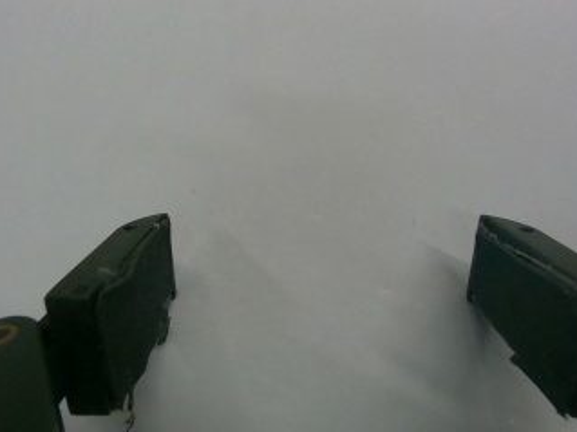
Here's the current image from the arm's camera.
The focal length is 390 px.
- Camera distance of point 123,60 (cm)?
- Point 123,60 sits about 15.6 cm away.
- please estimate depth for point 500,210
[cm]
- Around 12.8 cm.
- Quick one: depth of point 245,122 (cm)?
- Maybe 14.2 cm.
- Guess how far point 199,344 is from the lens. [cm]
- Close to 10.7 cm.
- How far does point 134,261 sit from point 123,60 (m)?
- ~0.115 m
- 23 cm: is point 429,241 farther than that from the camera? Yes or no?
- No.
